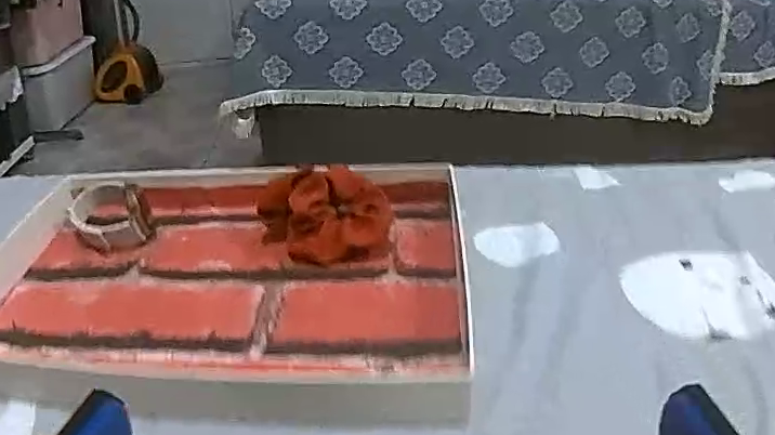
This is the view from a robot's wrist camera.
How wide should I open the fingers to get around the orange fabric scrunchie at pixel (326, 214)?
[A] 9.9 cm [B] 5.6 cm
A

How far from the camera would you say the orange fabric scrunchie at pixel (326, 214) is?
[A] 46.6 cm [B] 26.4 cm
A

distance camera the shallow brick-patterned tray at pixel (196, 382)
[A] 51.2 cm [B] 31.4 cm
B

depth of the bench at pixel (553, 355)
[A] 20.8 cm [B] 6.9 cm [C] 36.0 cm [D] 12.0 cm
C

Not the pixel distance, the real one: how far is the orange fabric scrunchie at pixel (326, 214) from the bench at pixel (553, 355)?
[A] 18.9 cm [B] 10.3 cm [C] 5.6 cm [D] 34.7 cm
A

